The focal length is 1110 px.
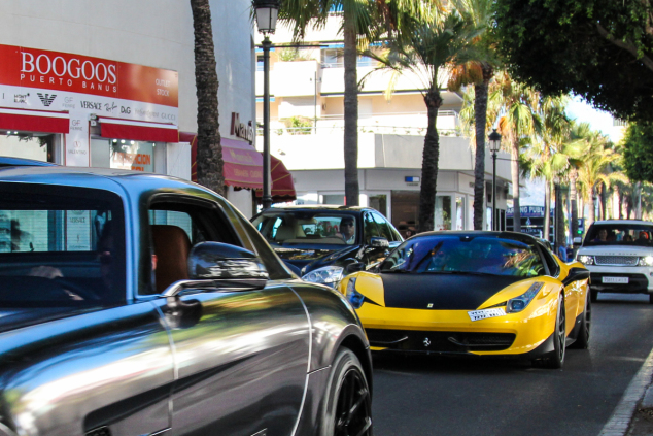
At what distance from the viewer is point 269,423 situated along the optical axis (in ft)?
12.8

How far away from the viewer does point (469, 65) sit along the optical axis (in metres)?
35.1

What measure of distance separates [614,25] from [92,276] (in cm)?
2269

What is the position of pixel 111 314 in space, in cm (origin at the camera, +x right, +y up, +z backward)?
(-62, -28, -314)

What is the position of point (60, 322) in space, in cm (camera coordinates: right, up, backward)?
(-71, -28, -293)

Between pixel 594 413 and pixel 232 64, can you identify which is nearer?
pixel 594 413

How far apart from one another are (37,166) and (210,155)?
1313 centimetres

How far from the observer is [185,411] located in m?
3.24

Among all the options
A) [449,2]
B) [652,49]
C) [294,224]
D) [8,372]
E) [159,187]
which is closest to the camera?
[8,372]

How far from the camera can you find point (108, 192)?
143 inches

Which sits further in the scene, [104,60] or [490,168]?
[490,168]

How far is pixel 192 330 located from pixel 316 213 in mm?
12153

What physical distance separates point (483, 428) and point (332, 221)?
26.2ft

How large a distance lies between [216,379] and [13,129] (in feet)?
58.5

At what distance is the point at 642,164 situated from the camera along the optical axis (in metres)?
46.3

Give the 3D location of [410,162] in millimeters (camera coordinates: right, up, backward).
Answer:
(3835, 2534, -51341)

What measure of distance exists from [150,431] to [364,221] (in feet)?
41.1

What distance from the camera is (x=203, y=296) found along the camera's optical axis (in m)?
3.69

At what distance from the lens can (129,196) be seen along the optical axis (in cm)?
364

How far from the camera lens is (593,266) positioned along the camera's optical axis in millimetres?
22924

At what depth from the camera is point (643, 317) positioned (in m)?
19.1

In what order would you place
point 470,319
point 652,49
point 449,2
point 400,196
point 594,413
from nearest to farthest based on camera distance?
point 594,413 < point 470,319 < point 652,49 < point 449,2 < point 400,196
